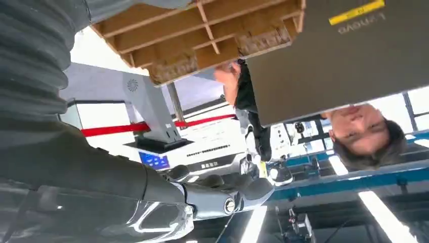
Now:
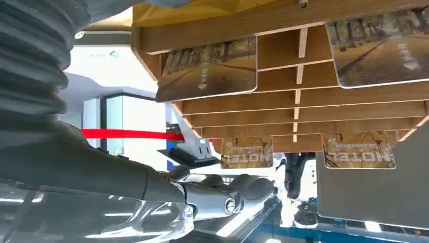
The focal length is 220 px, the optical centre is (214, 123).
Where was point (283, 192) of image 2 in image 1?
[256, 157]
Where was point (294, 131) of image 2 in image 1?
[211, 38]
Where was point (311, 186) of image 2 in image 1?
[280, 144]
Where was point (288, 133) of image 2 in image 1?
[206, 42]
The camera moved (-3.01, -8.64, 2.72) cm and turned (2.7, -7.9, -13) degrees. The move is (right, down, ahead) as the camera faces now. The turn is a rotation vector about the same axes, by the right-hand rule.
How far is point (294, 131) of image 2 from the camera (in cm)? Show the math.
Same point in image 1: (211, 38)
Lens distortion: small
Without the rotation = (211, 38) rotated by (-2.7, 7.9, 13) degrees = (259, 54)
Disparity in y = 54 - 131 = -77 px
Pixels from centre = 54 - 123 = -69 px
Depth = (focal length * move down - pixels from centre * move ahead) / disparity = (220 * (-8.64) - (-69) * 2.72) / (-77) = (-1900.8 - (-187.68)) / (-77) = -1713.12 / (-77) = 22.2 cm
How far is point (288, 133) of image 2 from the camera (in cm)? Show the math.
Same point in image 1: (206, 42)
Lens distortion: small
Without the rotation = (206, 42) rotated by (-2.7, 7.9, 13) degrees = (253, 56)
Disparity in y = 56 - 133 = -77 px
Pixels from centre = 56 - 123 = -67 px
Depth = (focal length * move down - pixels from centre * move ahead) / disparity = (220 * (-8.64) - (-67) * 2.72) / (-77) = (-1900.8 - (-182.24)) / (-77) = -1718.56 / (-77) = 22.3 cm
